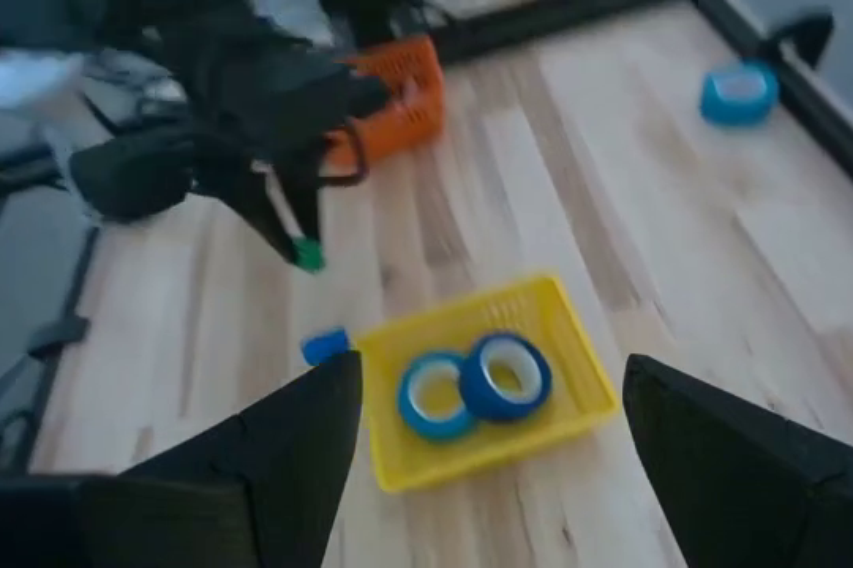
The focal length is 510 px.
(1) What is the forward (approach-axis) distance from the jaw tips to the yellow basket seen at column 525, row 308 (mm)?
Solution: Close to 254 millimetres.
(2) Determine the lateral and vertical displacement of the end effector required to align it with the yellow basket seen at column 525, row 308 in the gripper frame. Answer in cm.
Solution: It's 4.8 centimetres right and 9.3 centimetres down.
